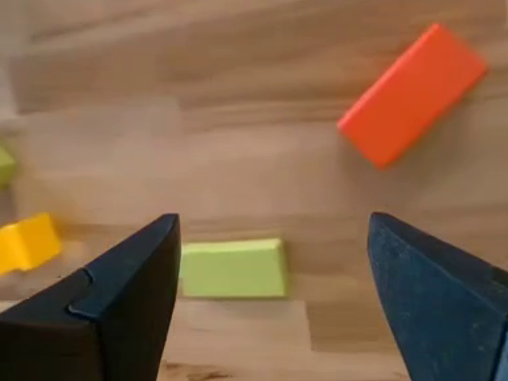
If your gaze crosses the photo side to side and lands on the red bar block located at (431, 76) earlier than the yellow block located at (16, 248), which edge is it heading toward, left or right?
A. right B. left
B.
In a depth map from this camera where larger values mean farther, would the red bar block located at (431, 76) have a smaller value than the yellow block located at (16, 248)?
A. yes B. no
A.
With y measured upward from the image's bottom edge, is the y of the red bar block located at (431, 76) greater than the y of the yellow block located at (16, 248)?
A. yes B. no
A.
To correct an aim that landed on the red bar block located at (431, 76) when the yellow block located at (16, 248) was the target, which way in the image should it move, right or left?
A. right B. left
B.
